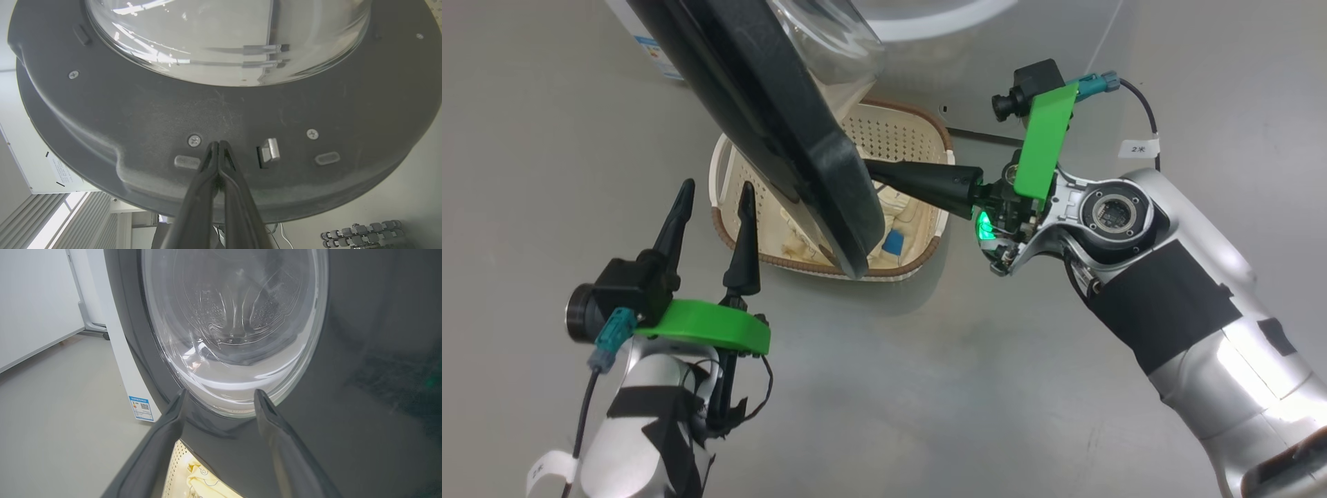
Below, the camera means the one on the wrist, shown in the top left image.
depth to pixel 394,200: 42.7 cm
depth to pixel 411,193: 39.1 cm
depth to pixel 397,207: 42.0 cm
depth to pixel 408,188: 39.6 cm
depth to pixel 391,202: 43.5 cm
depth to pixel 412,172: 39.4 cm
